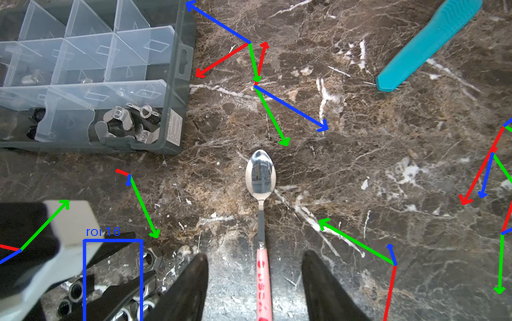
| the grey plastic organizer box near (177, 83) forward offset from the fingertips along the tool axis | 16.5 centimeters |
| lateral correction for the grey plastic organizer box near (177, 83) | left |
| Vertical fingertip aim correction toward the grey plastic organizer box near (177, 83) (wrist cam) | up |
